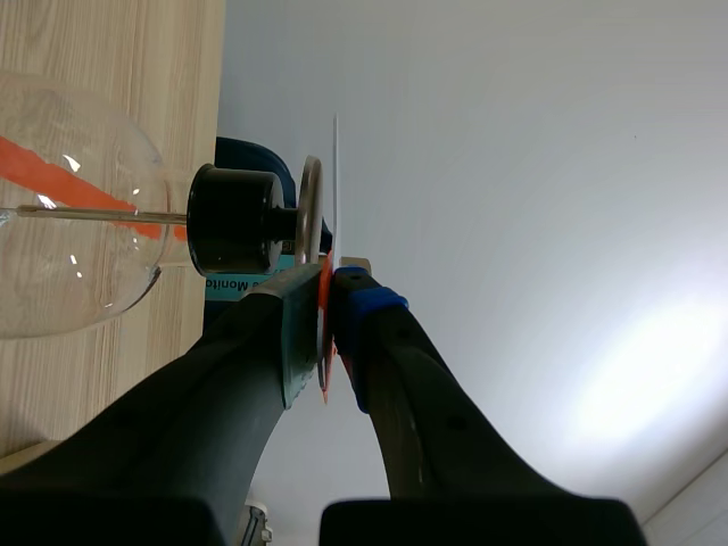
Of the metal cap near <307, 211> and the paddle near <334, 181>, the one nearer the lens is the metal cap.
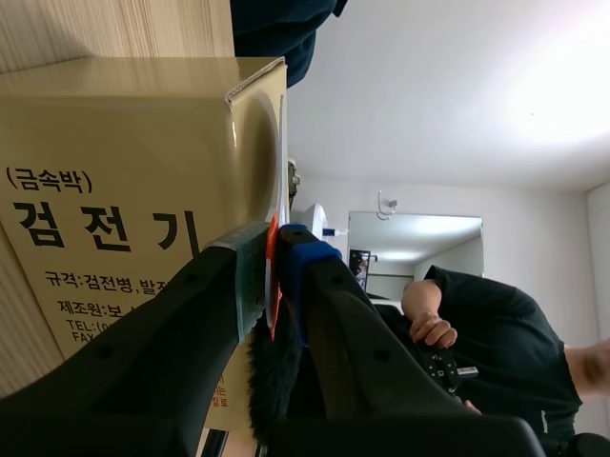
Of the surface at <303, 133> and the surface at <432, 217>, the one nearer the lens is the surface at <303, 133>.
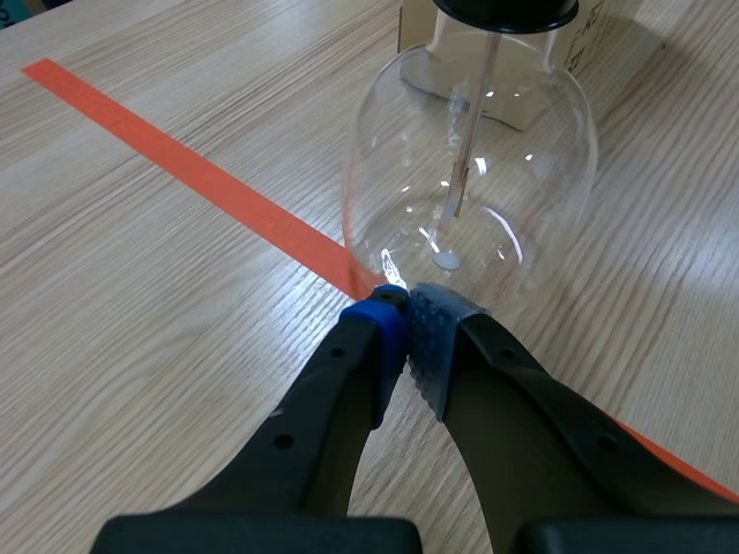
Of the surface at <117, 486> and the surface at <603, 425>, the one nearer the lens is the surface at <603, 425>.
